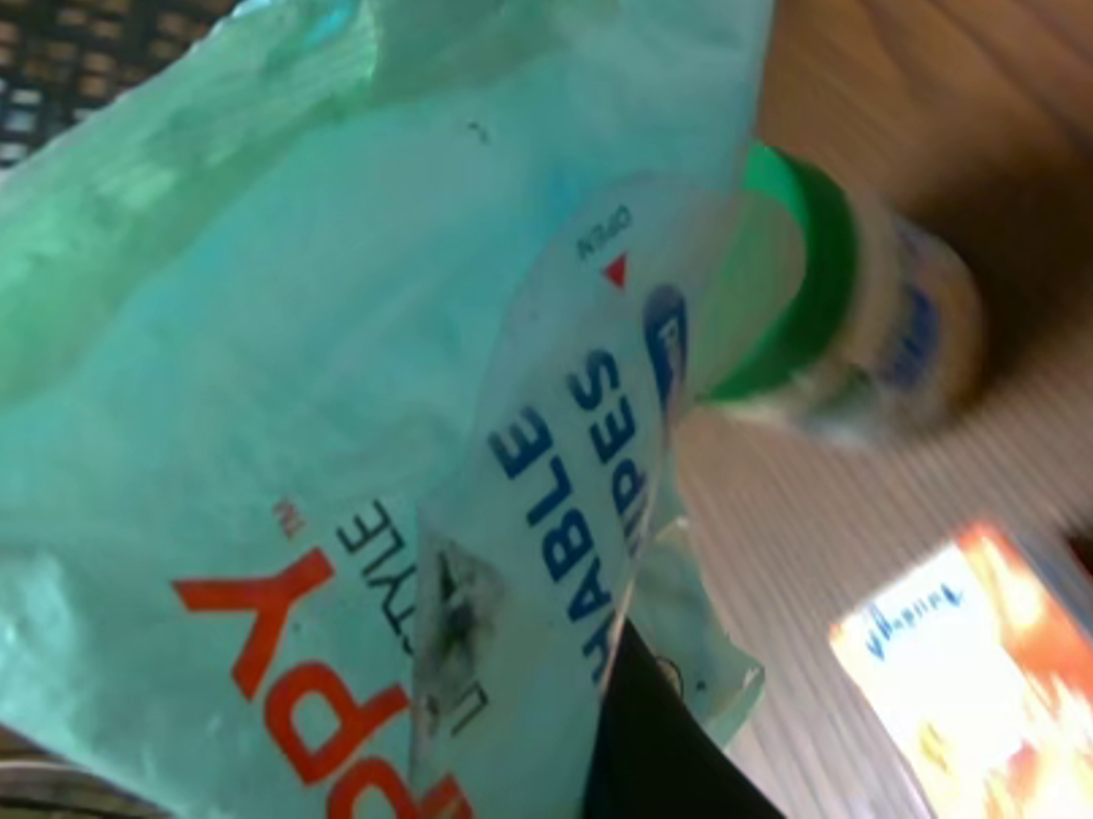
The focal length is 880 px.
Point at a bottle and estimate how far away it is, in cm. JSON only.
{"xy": [855, 372], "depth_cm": 20.3}
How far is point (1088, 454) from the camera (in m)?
0.205
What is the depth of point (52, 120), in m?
0.475
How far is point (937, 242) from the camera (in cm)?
22.9
